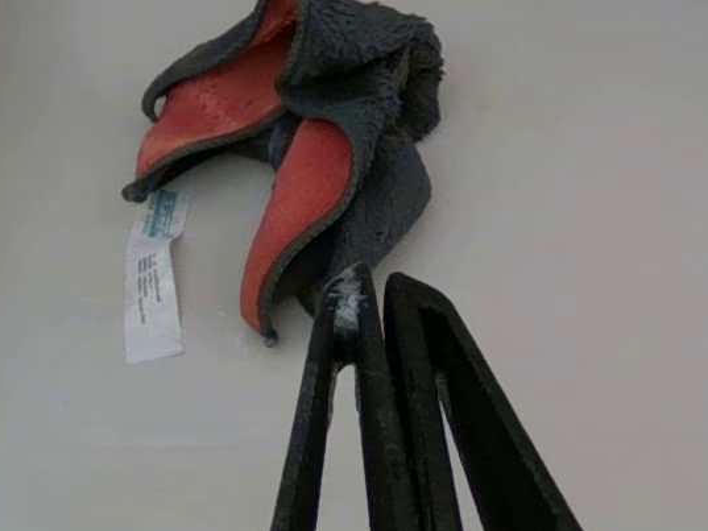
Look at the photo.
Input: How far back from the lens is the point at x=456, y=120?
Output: 37 cm.
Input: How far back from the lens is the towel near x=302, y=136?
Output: 31 cm.
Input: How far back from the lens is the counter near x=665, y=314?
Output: 31 cm.
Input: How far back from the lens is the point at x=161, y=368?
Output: 30 cm.
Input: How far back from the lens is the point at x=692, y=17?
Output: 40 cm.
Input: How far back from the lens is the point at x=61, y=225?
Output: 34 cm.
